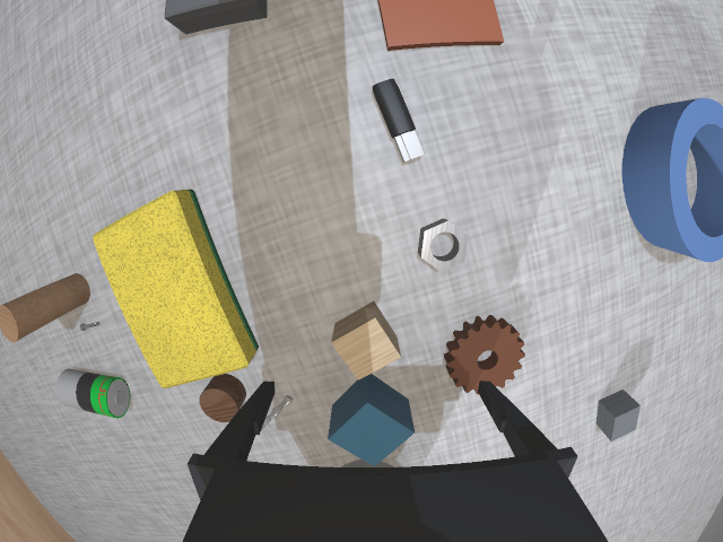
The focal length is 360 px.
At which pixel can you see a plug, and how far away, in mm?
[398,119], 179 mm

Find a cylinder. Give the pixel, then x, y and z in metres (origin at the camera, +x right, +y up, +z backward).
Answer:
[223, 398], at (-0.091, -0.084, -0.214)

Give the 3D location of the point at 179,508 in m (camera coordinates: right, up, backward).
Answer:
(-0.186, -0.243, -0.276)

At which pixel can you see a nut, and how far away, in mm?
[454, 252], 201 mm

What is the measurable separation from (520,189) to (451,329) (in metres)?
0.098

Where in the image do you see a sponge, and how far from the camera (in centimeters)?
(175,290), 18.9 centimeters

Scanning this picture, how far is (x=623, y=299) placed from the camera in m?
0.217

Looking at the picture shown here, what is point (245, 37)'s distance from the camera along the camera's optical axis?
178 mm

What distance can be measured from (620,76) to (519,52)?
0.274 ft

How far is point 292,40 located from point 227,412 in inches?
9.46

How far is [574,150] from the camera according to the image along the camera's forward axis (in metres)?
0.193

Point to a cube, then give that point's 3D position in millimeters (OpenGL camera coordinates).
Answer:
(365, 341), at (2, -39, -193)

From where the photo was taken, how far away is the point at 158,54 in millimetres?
178

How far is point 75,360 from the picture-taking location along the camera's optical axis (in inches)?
9.23

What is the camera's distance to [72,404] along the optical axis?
0.684ft

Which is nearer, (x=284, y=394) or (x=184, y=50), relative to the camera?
(x=184, y=50)

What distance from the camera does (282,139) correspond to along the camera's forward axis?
19.4 centimetres

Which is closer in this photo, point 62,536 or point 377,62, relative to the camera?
point 377,62

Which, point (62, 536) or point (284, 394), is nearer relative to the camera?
point (284, 394)

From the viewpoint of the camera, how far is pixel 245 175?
0.654 feet

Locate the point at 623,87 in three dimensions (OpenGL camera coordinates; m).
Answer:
(0.182, 0.128, -0.179)

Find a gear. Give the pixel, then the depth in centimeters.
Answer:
(479, 342), 21.1 centimeters

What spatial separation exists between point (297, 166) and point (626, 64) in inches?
9.52
